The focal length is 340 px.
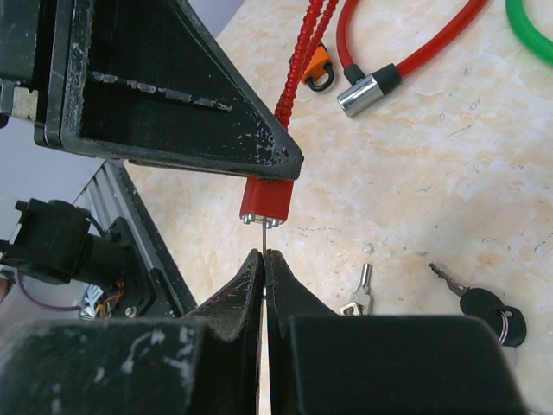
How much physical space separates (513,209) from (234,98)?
20.8 centimetres

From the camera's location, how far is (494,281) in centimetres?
21.8

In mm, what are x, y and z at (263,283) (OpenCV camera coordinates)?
(-4, 23, 109)

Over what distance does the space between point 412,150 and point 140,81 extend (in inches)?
9.43

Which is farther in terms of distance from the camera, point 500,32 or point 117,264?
point 117,264

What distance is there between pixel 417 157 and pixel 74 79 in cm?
25.7

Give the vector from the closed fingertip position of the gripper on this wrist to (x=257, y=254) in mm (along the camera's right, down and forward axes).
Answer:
(-4, -3, -15)

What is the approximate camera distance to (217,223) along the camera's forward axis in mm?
407

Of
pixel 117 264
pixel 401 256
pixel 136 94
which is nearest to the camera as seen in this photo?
pixel 136 94

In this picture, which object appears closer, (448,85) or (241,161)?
(241,161)

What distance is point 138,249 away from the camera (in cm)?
48.5

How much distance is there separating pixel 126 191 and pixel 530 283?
583 millimetres

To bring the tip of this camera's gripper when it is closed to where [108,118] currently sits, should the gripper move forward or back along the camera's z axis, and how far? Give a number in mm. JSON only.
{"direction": "back", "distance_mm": 32}

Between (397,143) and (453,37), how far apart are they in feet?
0.374

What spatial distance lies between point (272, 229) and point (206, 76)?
23.7cm

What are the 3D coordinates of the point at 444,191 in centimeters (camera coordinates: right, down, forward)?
(13.0, -1.5, 26.1)

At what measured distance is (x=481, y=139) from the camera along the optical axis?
0.852 ft

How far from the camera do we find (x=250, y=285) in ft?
0.326

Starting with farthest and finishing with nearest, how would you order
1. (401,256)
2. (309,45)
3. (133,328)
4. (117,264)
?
(117,264) > (401,256) > (309,45) > (133,328)

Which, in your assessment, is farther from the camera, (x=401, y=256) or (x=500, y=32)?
(x=500, y=32)

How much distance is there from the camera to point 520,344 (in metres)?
0.195

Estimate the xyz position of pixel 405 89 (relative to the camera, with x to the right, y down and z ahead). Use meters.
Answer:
(0.124, -0.115, 0.322)

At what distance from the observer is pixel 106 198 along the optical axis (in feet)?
2.033

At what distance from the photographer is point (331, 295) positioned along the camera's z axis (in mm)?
282

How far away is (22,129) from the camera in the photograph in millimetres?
600

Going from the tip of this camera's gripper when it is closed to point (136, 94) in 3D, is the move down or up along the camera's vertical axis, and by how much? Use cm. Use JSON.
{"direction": "up", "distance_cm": 6.0}

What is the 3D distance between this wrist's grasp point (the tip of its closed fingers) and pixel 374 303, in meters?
0.144
